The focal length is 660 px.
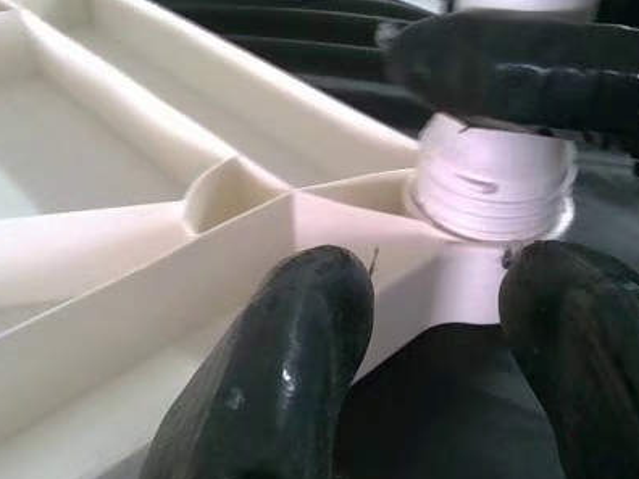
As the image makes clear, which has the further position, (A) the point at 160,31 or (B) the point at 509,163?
(A) the point at 160,31

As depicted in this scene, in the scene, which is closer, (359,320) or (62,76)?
(359,320)

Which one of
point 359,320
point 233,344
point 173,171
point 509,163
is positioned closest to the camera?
point 233,344

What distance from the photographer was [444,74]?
150 millimetres

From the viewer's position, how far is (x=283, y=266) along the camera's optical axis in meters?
0.09

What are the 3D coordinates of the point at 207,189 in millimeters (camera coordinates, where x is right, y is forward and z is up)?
(-36, 218, 16)

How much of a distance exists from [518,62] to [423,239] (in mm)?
68

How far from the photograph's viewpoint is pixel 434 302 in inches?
8.04

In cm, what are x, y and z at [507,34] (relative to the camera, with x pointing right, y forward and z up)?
(4.2, 14.1, 4.5)

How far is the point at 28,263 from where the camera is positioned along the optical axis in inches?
8.18

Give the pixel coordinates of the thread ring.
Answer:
(491, 187)

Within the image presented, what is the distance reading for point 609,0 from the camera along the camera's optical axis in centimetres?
15.7

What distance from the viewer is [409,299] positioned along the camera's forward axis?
0.20 metres

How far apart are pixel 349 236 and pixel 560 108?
8.1 cm

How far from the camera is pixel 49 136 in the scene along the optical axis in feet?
0.91

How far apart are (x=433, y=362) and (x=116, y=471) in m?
0.10

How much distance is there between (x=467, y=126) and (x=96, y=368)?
0.389 feet

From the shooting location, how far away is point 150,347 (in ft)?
0.63
